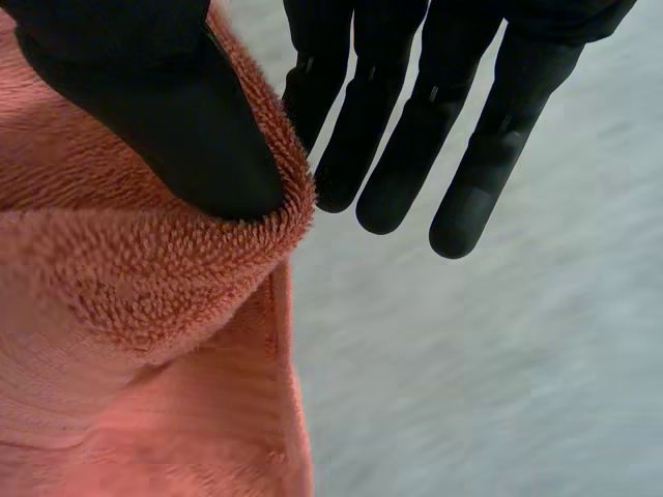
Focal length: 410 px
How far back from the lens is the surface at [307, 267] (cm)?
55.2 centimeters.
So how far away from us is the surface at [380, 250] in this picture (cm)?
55.9 centimeters.
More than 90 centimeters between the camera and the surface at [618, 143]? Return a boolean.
False
